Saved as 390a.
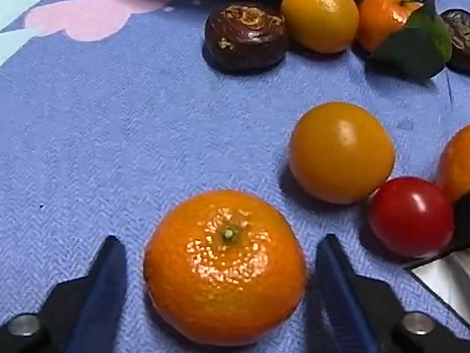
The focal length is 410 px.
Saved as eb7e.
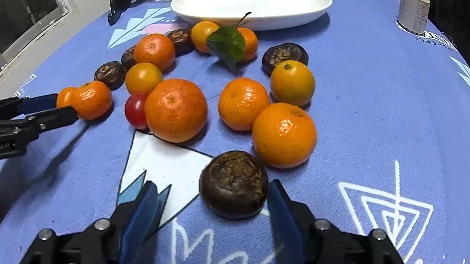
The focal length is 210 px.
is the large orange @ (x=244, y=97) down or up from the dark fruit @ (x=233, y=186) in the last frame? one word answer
Up.

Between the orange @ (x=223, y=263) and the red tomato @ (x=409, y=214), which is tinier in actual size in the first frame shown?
The red tomato.

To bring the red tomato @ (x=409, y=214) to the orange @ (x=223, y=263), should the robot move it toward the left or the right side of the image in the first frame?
Left.

